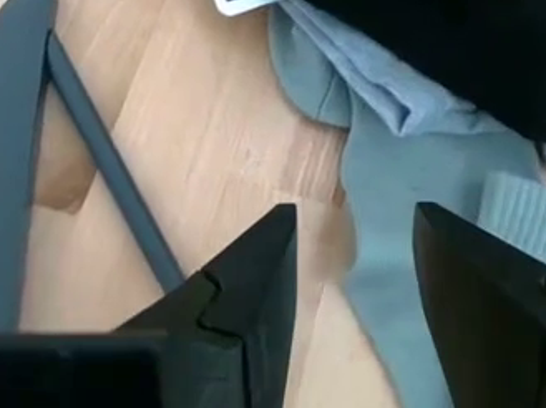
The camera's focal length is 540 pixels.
- Can you confirm whether the blue-grey cloth at <470, 171> is to the right of the gripper?
- Yep.
- Moving 20 centimetres along the pointing direction, do the gripper's fingertips undershoot the blue-grey cloth at <470, 171>?
- Nope.
